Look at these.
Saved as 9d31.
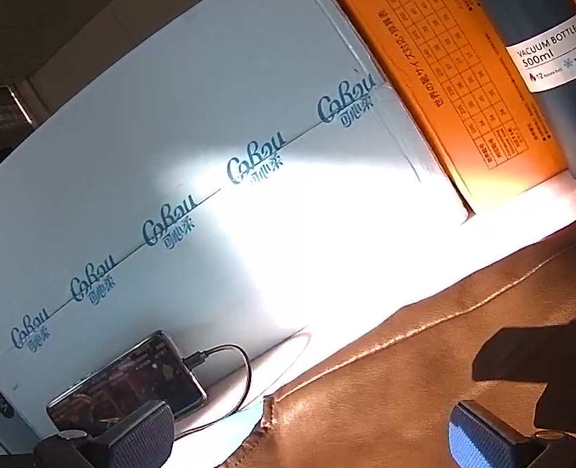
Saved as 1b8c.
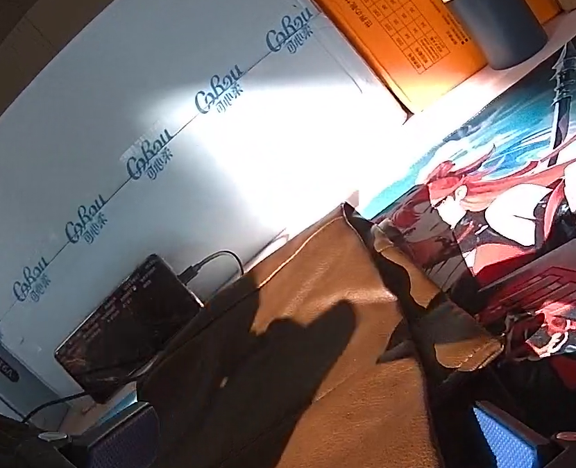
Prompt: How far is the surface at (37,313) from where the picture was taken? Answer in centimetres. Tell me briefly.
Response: Somewhere near 47.6 centimeters.

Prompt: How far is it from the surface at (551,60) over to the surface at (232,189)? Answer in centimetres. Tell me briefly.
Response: My estimate is 30.1 centimeters.

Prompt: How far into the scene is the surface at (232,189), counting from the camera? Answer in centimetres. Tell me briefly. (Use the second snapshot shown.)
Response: Looks like 47.8 centimeters.

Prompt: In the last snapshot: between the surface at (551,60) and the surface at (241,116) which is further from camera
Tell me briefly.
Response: the surface at (241,116)

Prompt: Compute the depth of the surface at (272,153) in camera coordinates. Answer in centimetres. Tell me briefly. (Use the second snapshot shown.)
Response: Close to 47.8 centimeters.

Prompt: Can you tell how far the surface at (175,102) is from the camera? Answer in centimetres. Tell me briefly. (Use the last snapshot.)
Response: Estimated at 45.6 centimeters.

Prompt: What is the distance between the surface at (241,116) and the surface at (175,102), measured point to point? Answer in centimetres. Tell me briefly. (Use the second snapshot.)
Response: I get 6.1 centimeters.

